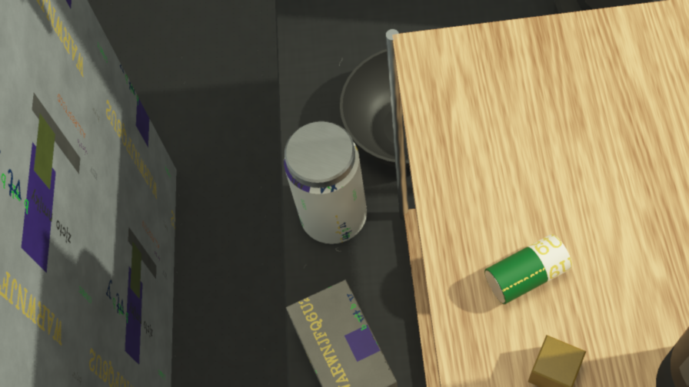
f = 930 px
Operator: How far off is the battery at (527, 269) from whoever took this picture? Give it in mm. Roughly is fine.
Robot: 589
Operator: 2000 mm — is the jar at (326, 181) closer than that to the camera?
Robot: yep
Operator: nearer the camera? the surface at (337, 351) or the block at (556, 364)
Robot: block at (556, 364)
